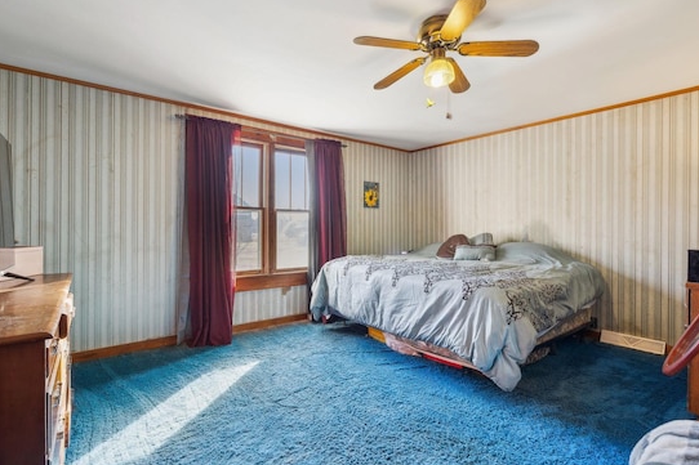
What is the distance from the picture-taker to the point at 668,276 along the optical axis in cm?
333

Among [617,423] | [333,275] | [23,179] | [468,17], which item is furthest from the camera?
[333,275]

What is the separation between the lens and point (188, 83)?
299 cm

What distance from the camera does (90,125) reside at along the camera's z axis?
9.95 feet

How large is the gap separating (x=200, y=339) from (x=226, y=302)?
416mm

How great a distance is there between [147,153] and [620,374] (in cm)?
446

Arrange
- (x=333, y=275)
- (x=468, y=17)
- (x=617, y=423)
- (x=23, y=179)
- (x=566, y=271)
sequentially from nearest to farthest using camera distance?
(x=468, y=17)
(x=617, y=423)
(x=23, y=179)
(x=566, y=271)
(x=333, y=275)

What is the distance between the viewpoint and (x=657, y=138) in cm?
336

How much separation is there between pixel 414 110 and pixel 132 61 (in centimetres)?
253

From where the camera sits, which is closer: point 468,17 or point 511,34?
point 468,17

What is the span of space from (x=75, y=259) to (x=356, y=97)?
2844 mm

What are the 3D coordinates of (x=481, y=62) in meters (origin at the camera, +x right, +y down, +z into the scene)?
(0.97, -1.26, 2.62)

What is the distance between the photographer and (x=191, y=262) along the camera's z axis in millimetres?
3448

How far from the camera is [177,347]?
338 centimetres

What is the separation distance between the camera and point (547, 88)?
314cm

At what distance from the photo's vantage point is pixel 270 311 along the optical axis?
165 inches

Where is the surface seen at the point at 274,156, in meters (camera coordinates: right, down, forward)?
(-0.91, -0.91, 4.23)

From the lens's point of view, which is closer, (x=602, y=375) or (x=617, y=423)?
(x=617, y=423)

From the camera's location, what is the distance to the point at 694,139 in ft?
10.4

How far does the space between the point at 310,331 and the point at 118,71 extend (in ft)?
9.79

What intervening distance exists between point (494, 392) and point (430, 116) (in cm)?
277

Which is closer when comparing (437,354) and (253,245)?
(437,354)

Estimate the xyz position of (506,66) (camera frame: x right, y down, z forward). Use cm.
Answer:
(118, -126, 268)
